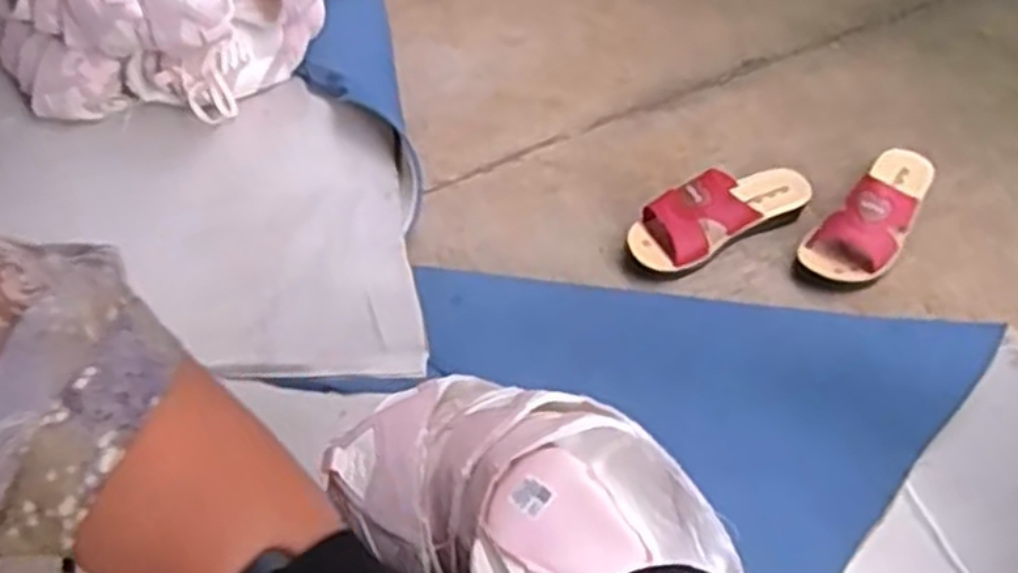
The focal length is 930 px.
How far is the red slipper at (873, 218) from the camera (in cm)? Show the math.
Opposite edges: (930, 161), (821, 282)
Physical size parallel to the image plane ≈ 18.1 cm
Size in pixels = √((930 − 821)² + (282 − 161)²) = 163 px
Depth = focal length × physical size ÷ size in pixels = 930 × 18.1 ÷ 163 = 103.3 cm
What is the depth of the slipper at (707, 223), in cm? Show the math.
Opposite edges: (630, 260), (795, 171)
Physical size parallel to the image plane ≈ 21.2 cm
Size in pixels = √((795 − 630)² + (260 − 171)²) = 187 px
Depth = focal length × physical size ÷ size in pixels = 930 × 21.2 ÷ 187 = 105.4 cm
